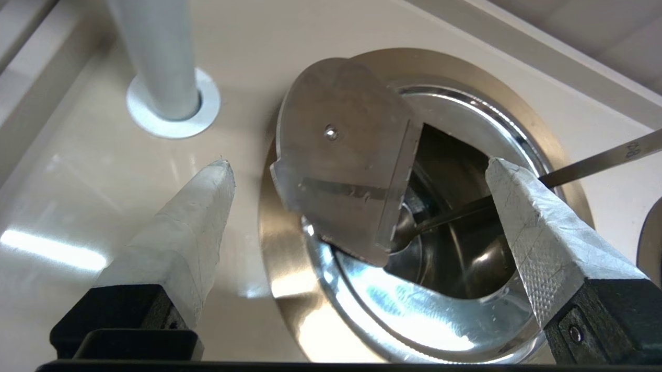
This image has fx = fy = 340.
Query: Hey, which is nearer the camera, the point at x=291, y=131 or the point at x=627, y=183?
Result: The point at x=291, y=131
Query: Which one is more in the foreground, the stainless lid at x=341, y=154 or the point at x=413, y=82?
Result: The stainless lid at x=341, y=154
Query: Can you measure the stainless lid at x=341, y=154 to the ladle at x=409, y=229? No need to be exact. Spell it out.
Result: Eight centimetres
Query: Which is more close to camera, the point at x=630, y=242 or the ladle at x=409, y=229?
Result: The ladle at x=409, y=229
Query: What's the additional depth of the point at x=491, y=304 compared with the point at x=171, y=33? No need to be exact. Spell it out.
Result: Nine centimetres
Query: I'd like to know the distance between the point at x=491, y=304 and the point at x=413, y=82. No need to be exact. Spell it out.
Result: Twenty centimetres
